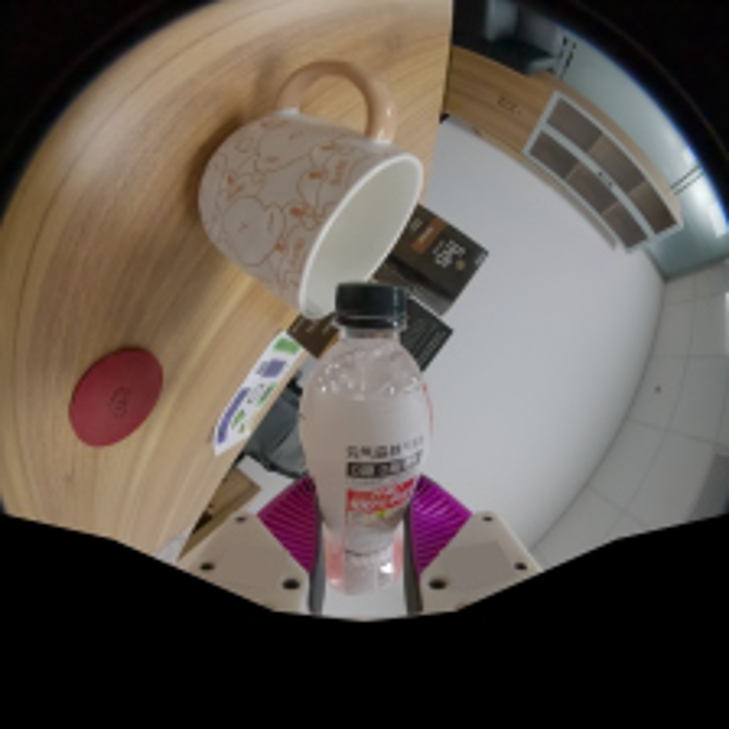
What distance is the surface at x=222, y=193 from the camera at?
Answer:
Around 8.9 centimetres
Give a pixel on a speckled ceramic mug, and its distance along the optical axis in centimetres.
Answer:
x=301, y=203, 8.0 centimetres
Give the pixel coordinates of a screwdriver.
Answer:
Not in frame
